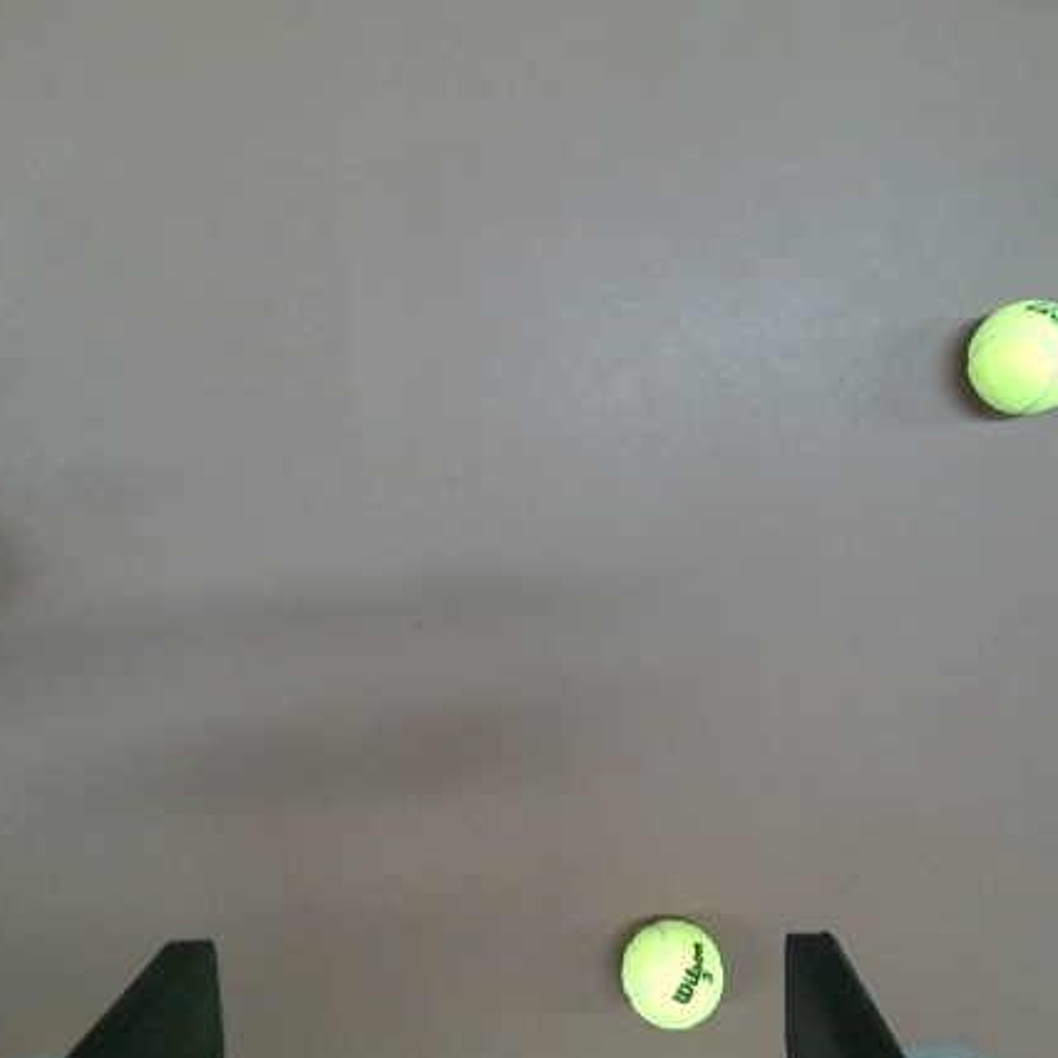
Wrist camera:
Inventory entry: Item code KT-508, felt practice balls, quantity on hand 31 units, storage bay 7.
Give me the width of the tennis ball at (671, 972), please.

6.9 centimetres.

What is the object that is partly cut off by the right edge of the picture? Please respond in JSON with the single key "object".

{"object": "tennis ball"}

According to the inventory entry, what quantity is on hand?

31 units

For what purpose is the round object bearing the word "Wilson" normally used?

It is normally used for playing tennis.

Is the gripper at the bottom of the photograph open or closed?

It is open.

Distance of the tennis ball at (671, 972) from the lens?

61.7 centimetres.

